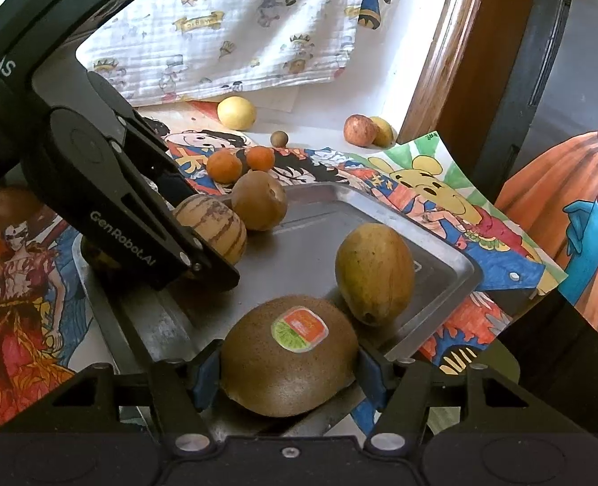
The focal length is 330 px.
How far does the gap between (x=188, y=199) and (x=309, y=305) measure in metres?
0.117

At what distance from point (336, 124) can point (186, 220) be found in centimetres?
53.4

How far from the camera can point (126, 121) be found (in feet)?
0.571

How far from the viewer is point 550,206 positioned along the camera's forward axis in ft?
1.887

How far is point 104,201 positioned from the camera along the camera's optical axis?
0.328ft

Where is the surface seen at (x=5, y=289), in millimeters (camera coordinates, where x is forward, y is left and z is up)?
(150, 188, -26)

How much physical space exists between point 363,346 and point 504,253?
263 mm

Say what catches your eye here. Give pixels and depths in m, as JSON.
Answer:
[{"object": "brown kiwi", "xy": [287, 360], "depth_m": 0.109}]

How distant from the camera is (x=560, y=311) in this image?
1.846 feet

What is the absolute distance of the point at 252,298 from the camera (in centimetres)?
20.9

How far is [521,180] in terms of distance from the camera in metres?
0.630

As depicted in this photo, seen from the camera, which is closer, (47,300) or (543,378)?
(47,300)

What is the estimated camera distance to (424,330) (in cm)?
19.6

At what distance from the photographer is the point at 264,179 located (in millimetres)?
268

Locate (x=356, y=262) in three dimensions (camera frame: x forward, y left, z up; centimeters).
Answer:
(20.0, -3.5, -1.2)

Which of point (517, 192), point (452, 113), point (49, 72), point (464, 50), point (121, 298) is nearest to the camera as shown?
point (49, 72)

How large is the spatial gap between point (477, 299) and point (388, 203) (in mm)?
168

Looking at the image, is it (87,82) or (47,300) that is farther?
(47,300)
